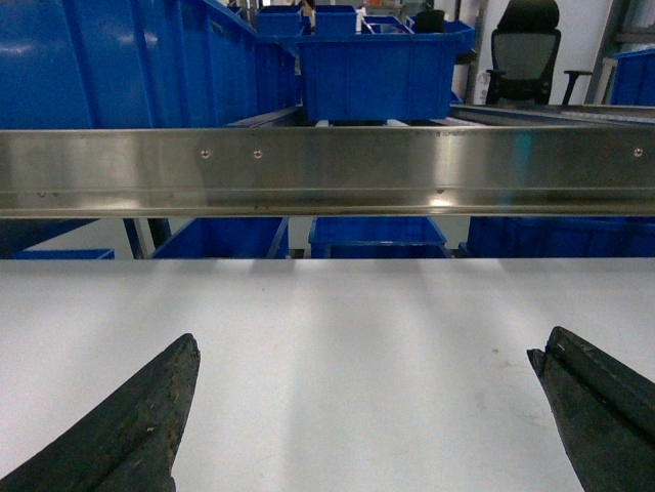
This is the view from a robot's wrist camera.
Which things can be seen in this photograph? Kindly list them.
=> White surface, metallic beam, blue containers, office chair, gripper fingers.
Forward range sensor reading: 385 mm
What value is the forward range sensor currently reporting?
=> The forward range sensor is reporting 385 mm.
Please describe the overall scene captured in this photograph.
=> The view looks across an empty, pale surface with two dark gripper fingers at the lower left and lower right edges. Beyond it runs a metallic rail or beam, with several blue containers above and below it. A dark office chair is visible in the background at the upper right.
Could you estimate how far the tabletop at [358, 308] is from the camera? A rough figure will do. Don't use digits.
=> forty-six centimetres
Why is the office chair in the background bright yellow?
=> It is dark, not yellow.
